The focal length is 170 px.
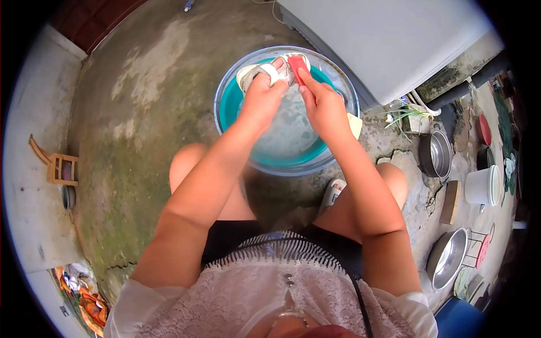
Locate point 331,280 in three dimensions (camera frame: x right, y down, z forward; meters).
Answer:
(0.091, 0.163, 0.198)

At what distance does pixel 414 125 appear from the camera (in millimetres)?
723

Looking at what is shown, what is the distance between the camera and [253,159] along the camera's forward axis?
21.40 inches

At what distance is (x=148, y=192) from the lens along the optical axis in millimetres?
821

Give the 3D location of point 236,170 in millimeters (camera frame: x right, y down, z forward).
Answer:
(-56, 5, 310)

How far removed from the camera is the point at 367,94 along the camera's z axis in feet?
2.066

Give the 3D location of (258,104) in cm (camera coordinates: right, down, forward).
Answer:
(-1.6, -10.5, 27.7)

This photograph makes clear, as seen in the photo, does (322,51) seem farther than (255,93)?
Yes

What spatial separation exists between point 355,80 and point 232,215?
0.746 m

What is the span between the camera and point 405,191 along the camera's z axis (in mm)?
315

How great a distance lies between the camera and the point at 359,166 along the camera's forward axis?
265 mm

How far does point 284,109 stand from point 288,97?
0.170 ft

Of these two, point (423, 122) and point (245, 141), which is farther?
point (423, 122)

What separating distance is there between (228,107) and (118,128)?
1.059 metres

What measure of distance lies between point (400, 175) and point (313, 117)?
0.250 meters

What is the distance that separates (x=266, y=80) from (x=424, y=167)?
1.107 m

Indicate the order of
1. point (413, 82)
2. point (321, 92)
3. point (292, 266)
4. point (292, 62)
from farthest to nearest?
point (413, 82) → point (292, 62) → point (321, 92) → point (292, 266)

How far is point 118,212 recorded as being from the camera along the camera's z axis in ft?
2.693

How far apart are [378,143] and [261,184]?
25.94 inches

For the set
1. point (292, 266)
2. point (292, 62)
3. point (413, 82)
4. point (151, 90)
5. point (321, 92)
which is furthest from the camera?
point (151, 90)

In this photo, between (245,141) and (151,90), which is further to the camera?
(151,90)

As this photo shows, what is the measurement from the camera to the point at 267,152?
539 millimetres

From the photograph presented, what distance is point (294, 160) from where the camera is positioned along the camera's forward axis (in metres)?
0.549
